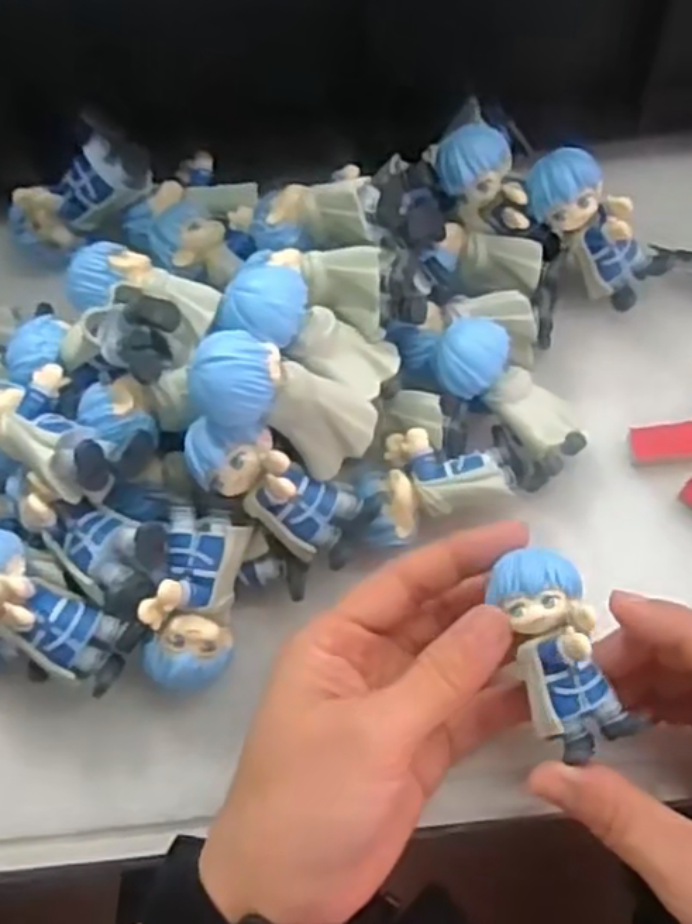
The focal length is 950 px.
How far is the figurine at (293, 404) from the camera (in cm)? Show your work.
Edge pixels: (188, 364), (366, 453)
True span ≈ 6.0 cm
Span in pixels = sqrt((366 - 188)^2 + (453 - 364)^2) = 199 px
Depth = focal length * true span / span in pixels = 950 * 6.0 / 199 = 28.6 cm
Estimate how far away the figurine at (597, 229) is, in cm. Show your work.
Edge pixels: (538, 157), (640, 287)
True span ≈ 6.1 cm
Span in pixels = sqrt((640 - 538)^2 + (287 - 157)^2) = 165 px
Depth = focal length * true span / span in pixels = 950 * 6.1 / 165 = 35.1 cm
